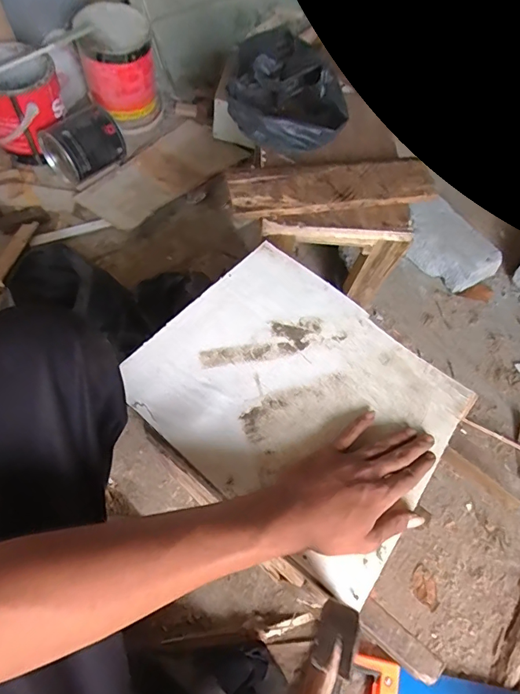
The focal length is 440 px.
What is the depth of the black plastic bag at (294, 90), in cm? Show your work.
Opposite edges: (285, 27), (285, 154)
True size ~ 19.8 cm
Size in pixels = 154 - 27 = 127 px
Depth = focal length * true size / size in pixels = 440 * 19.8 / 127 = 68.6 cm
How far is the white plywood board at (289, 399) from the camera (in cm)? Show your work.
Opposite edges: (123, 361), (387, 560)
True size ~ 34.8 cm
Size in pixels = sqrt((387 - 123)**2 + (560 - 361)**2) = 331 px
Depth = focal length * true size / size in pixels = 440 * 34.8 / 331 = 46.3 cm
